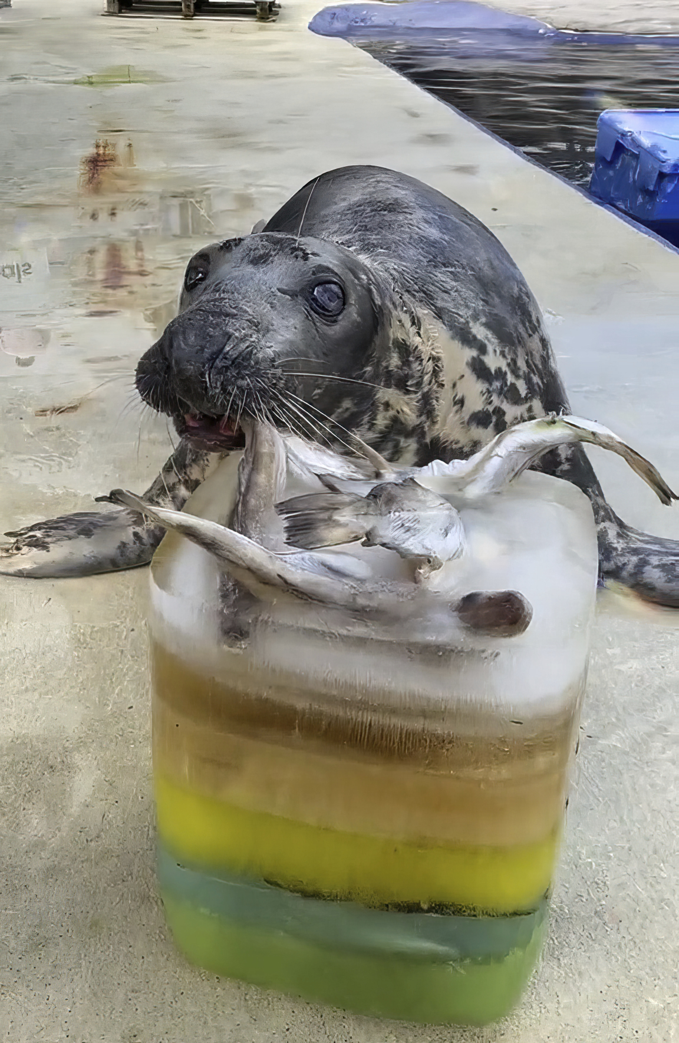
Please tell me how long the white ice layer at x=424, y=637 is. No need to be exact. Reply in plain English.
Best guess, 29 cm.
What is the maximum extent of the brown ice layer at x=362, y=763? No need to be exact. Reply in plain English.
Looks like 28 cm.
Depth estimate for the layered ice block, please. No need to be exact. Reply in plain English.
About 108 cm.
